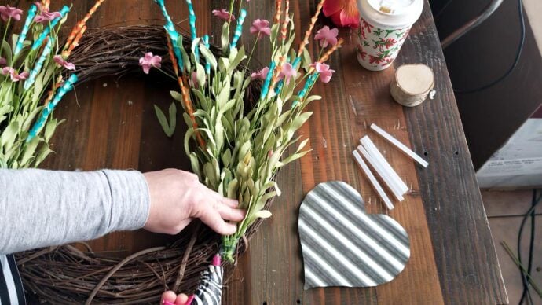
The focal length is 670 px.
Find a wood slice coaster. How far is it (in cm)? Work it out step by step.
Position in the image: (411, 84)
Opposite edges: (395, 101), (429, 67)
Span in the image = sqrt((429 - 395)^2 + (101 - 67)^2) = 48 px
True span: about 7.3 cm
Depth = focal length * true span / span in the image = 670 * 7.3 / 48 = 101.9 cm
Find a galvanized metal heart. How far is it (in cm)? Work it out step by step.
Position in the image: (348, 240)
Opposite edges: (301, 204), (396, 275)
Span in the image = sqrt((396 - 301)^2 + (275 - 204)^2) = 119 px
True span: about 17.3 cm
Depth = focal length * true span / span in the image = 670 * 17.3 / 119 = 97.4 cm
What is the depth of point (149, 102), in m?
1.085
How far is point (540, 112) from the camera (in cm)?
120.1
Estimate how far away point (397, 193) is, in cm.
100.9
